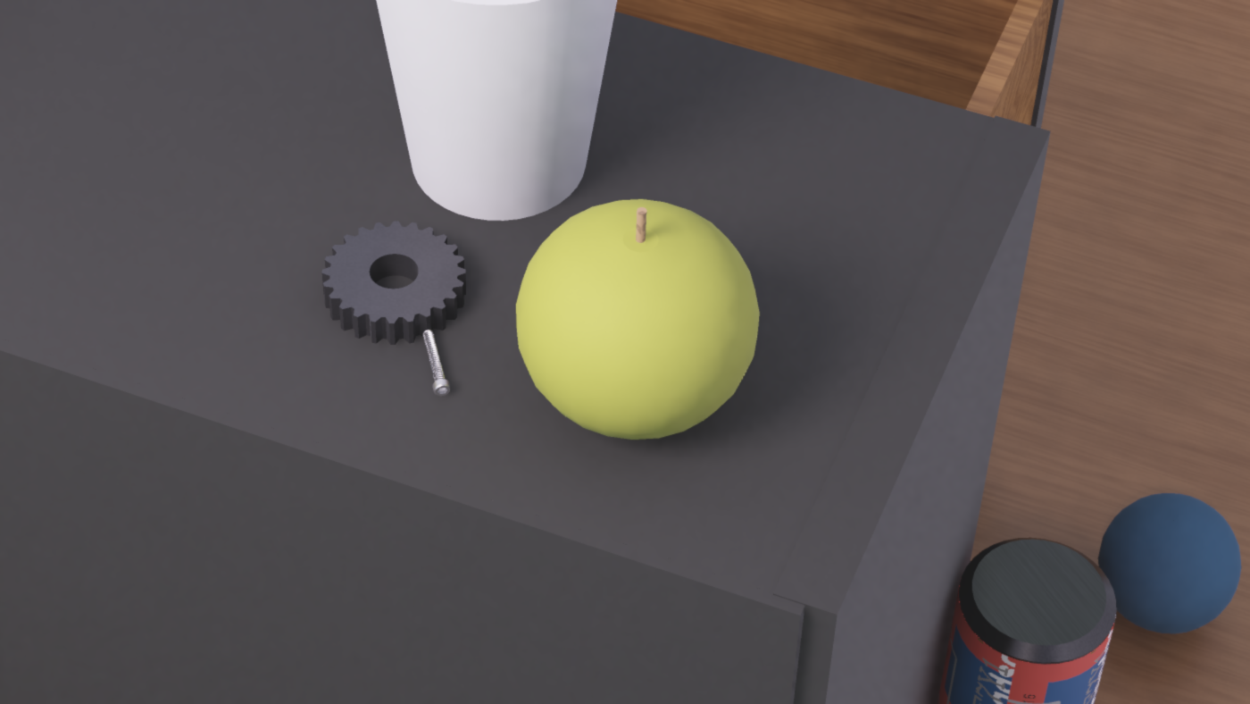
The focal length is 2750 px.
[request] What's the depth of the spot at pixel x=167, y=467 in this frame, in millimeters? Roughly is fine. Don't use digits.
[reply] Seven hundred fifty-four millimetres.
[request] farther from camera: the spot at pixel x=462, y=469 or the ball seen at x=1170, y=563?
[reply] The ball seen at x=1170, y=563.
[request] Find the real distance, not the image one, between the bolt seen at x=436, y=364 and the gear seen at x=400, y=305. In millimeters, please. Roughly is fine. Don't use digits.
[reply] Twenty-one millimetres.
[request] How far back from the lens is the spot at pixel x=828, y=372, in millimeters? Roughly is fine. Don't use digits.
[reply] Seven hundred forty-eight millimetres.
[request] Estimate depth: the gear seen at x=400, y=305. In millimeters, please. Roughly is fine. Don't use digits.
[reply] Seven hundred forty-nine millimetres.
[request] Depth reading at the spot at pixel x=1193, y=101, in millimeters? Roughly is fine. Don't use digits.
[reply] One thousand two hundred ninety-four millimetres.
[request] Please report the distance between the lens and the bolt seen at x=436, y=364. In millimeters, please. Roughly is fine. Don't use digits.
[reply] Seven hundred forty-one millimetres.
